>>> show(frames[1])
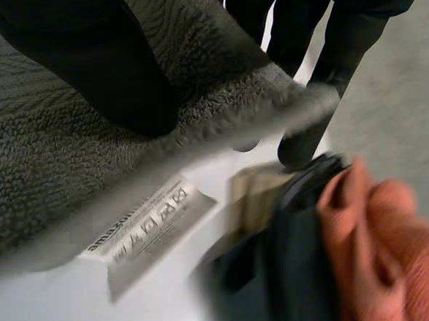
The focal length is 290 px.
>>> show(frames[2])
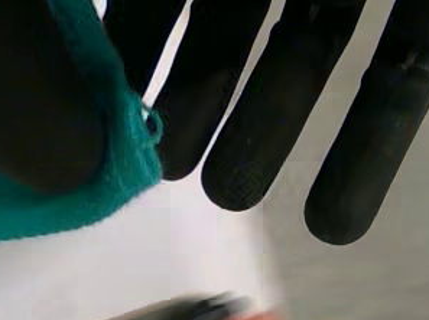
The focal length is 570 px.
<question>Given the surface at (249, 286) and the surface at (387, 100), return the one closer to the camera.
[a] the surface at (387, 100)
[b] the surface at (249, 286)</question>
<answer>[a] the surface at (387, 100)</answer>
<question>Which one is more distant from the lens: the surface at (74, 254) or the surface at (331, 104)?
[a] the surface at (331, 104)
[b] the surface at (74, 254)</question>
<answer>[a] the surface at (331, 104)</answer>
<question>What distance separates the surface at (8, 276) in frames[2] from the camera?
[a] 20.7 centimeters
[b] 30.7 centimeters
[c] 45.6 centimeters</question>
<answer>[b] 30.7 centimeters</answer>
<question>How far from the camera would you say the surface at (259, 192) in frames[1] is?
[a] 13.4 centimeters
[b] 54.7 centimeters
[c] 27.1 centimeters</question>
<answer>[c] 27.1 centimeters</answer>
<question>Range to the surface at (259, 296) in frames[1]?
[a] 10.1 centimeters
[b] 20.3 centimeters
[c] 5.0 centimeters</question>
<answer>[b] 20.3 centimeters</answer>
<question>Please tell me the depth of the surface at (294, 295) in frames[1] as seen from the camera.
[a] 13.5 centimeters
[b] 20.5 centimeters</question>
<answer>[b] 20.5 centimeters</answer>
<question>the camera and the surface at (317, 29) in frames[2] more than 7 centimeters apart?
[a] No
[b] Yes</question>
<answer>[b] Yes</answer>
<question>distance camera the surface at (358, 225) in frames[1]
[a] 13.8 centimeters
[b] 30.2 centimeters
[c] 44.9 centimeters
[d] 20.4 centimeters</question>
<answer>[d] 20.4 centimeters</answer>
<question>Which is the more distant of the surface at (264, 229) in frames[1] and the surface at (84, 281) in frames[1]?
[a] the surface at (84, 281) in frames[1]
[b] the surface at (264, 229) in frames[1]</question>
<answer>[b] the surface at (264, 229) in frames[1]</answer>
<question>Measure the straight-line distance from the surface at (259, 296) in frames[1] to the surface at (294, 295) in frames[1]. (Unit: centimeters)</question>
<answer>2.5 centimeters</answer>
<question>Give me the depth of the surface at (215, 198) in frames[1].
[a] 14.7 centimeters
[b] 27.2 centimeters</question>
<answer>[b] 27.2 centimeters</answer>
